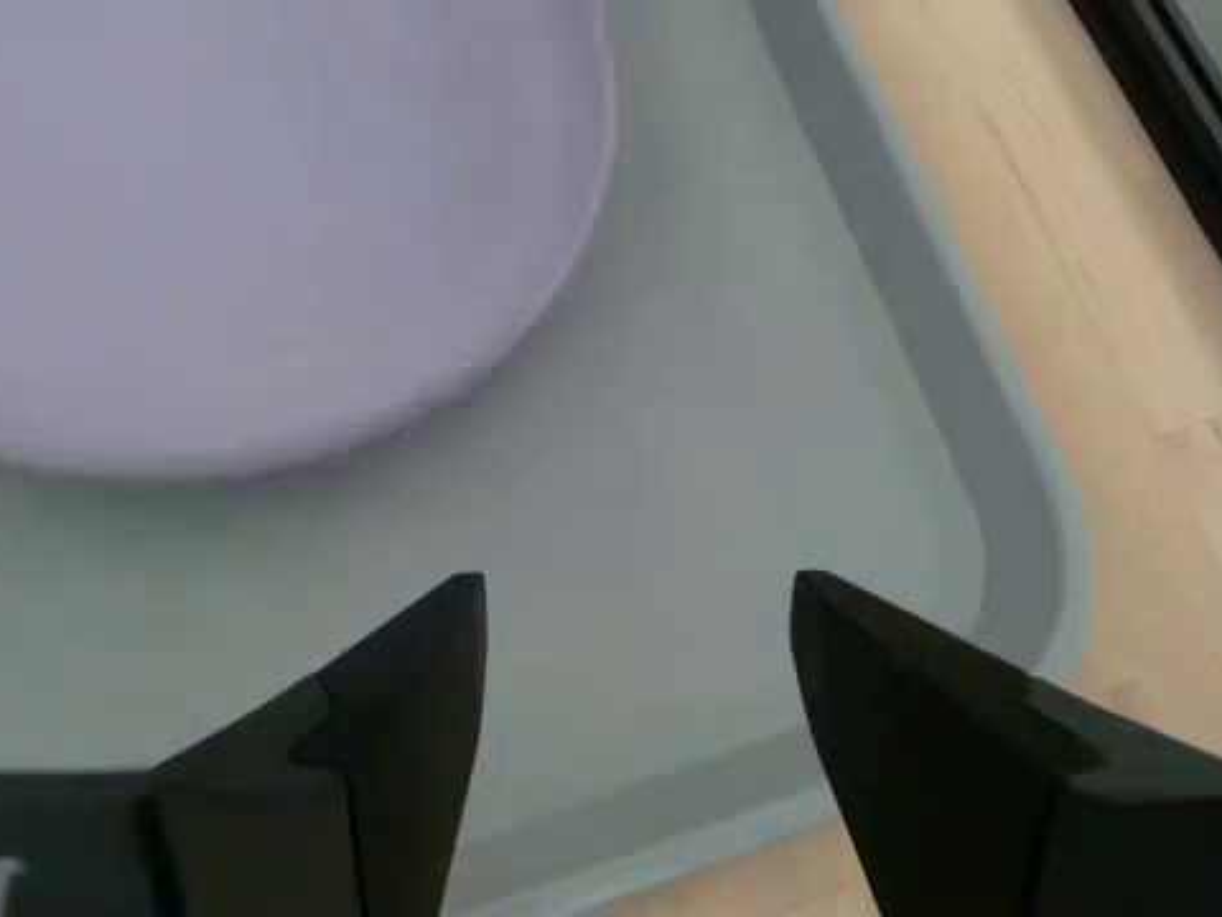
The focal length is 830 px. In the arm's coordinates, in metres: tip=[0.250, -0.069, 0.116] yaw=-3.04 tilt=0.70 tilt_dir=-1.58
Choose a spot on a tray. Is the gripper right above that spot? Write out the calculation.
Tray: pixel (752, 419)
Where the gripper would land: (551, 676)
Offset right in the image: about 0.063 m
Offset up in the image: about 0.079 m
Image right, in the arm's axes = (cos(yaw), sin(yaw)) = (cos(-3.04), sin(-3.04)) = (-0.995, -0.101)
Image up, in the arm's axes = (-sin(yaw), cos(yaw)) = (0.101, -0.995)
Move = offset right * image right + offset up * image up = 0.063 * (-0.995, -0.101) + 0.079 * (0.101, -0.995) = (-0.055, -0.085) m
New position = tip + move = (0.250, -0.069) + (-0.055, -0.085) = (0.195, -0.154) m
Length of the move = sqrt((-0.055)^2 + (-0.085)^2) = 0.101 m
Lined up (within 0.02 m)? 0.101 >= 0.02, so no
